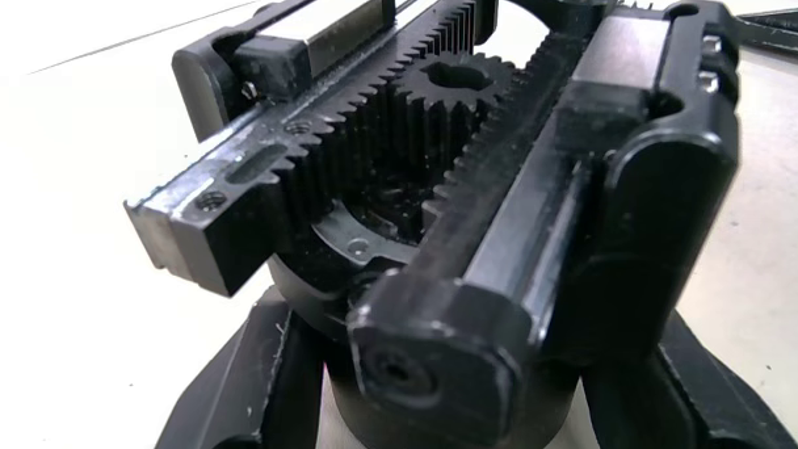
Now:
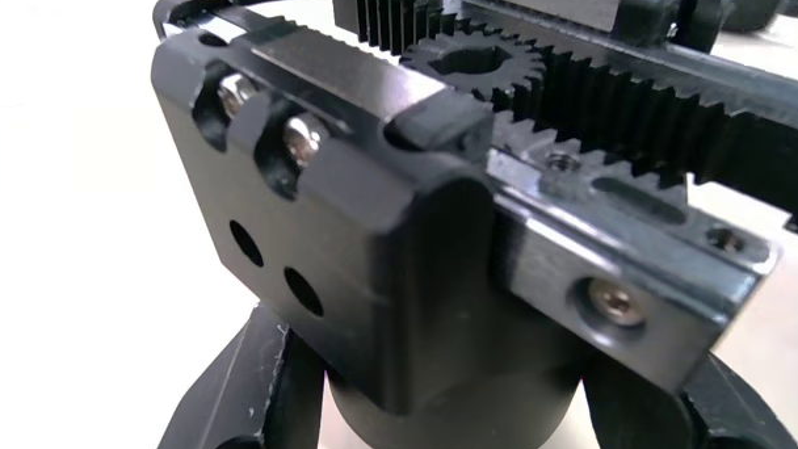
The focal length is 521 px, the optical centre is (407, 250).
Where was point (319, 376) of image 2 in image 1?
on the gripper
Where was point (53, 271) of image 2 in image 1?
[148, 137]
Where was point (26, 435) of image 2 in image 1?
[113, 241]
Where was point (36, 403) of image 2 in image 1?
[122, 222]
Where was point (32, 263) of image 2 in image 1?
[134, 131]
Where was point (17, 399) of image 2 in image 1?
[110, 218]
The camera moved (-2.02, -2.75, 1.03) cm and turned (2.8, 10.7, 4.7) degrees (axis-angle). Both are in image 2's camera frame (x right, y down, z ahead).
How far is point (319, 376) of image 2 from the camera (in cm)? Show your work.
Match in image 1: it moves with the camera, so can't triangulate
Depth by eye ≈ 8.1 cm
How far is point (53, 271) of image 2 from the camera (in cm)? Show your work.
Match in image 1: (148, 137)
Lens distortion: small
Corrected for the turn = (148, 137) rotated by (-2.8, -10.7, -4.7) degrees = (7, 179)
Shift in y = 179 - 271 = -92 px
Pixels from centre = 179 - 250 = -71 px
Depth = (focal length * move down - pixels from centre * move ahead) / shift = (521 * (-2.75) - (-71) * 1.03) / (-92) = (-1432.75 - (-73.13)) / (-92) = -1359.62 / (-92) = 14.8 cm
